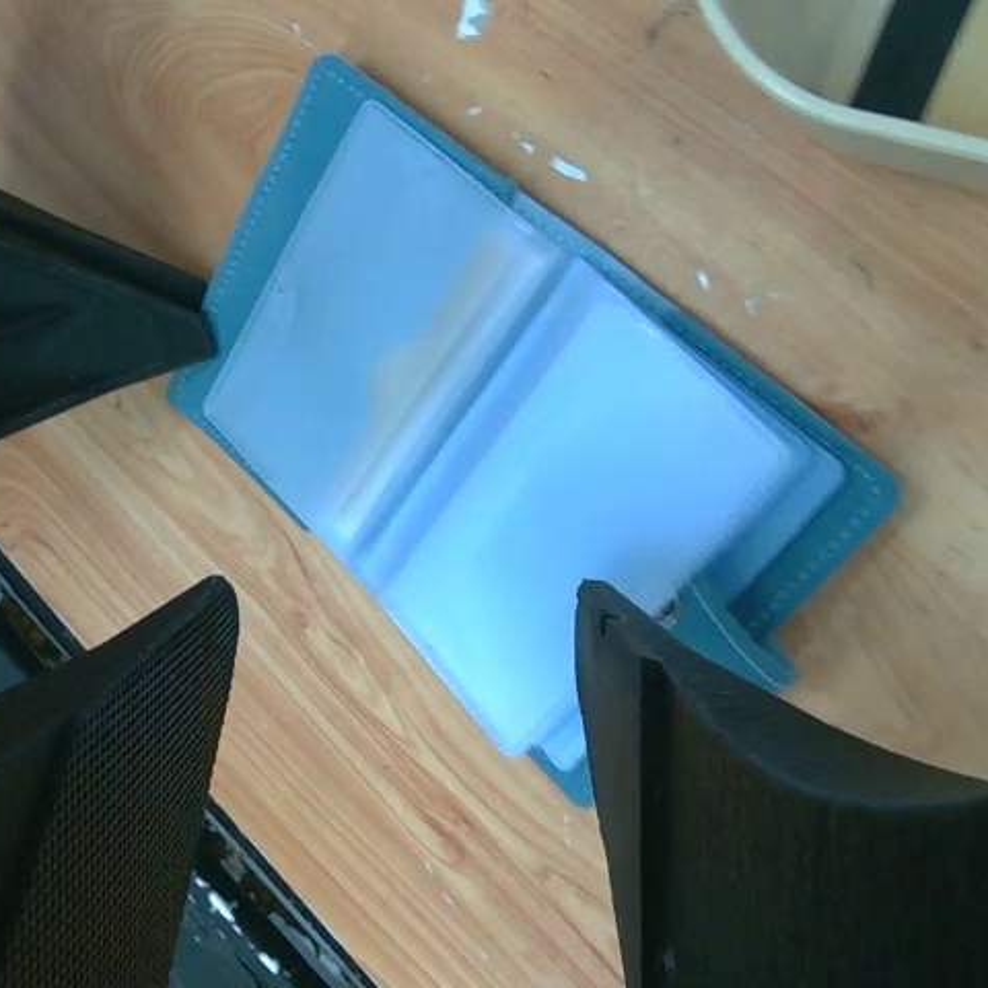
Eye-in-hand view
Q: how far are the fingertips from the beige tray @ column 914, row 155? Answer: roughly 10.7 cm
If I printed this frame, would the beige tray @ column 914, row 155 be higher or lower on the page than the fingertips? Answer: higher
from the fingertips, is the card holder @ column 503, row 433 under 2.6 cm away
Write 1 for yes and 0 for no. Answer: 0
